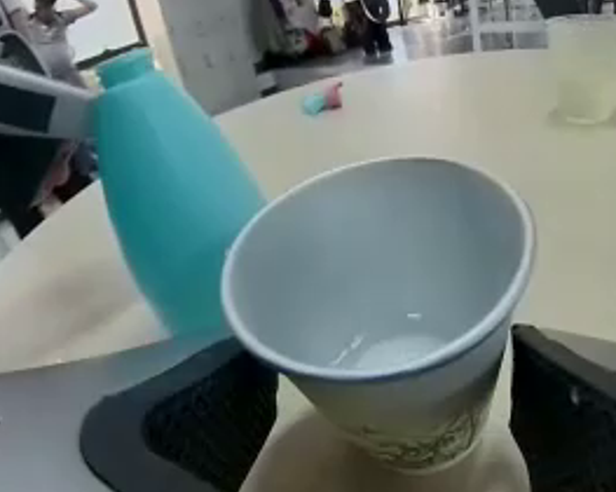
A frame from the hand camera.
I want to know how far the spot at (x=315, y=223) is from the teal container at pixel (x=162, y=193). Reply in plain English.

Straight line: 2.7 inches.

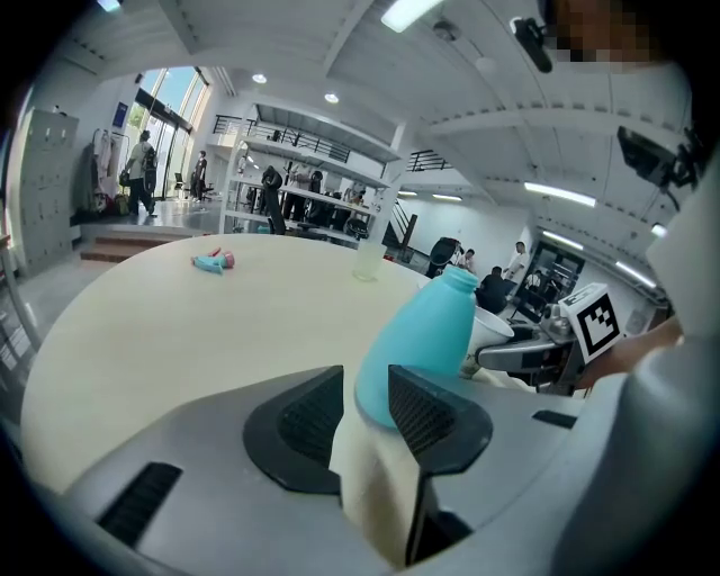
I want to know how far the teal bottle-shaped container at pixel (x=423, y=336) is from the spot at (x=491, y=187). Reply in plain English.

Straight line: 175.5 inches.

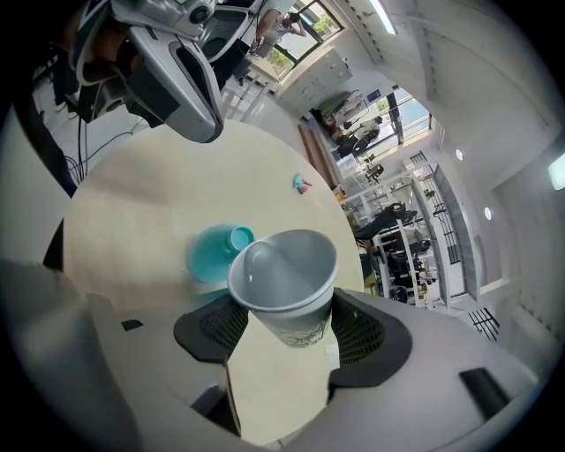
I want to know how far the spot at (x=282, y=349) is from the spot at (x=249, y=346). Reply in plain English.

Straight line: 3.1 inches.

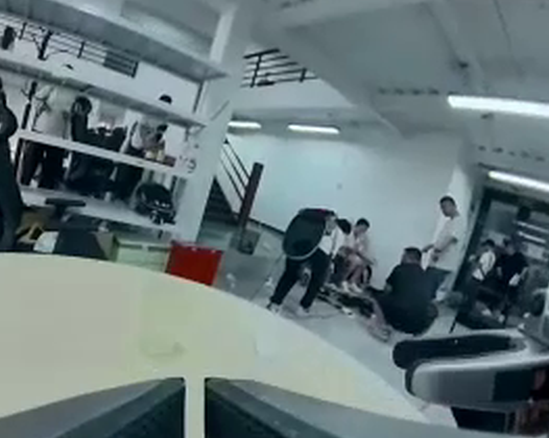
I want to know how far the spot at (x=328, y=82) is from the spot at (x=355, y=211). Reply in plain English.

Straight line: 82.2 inches.

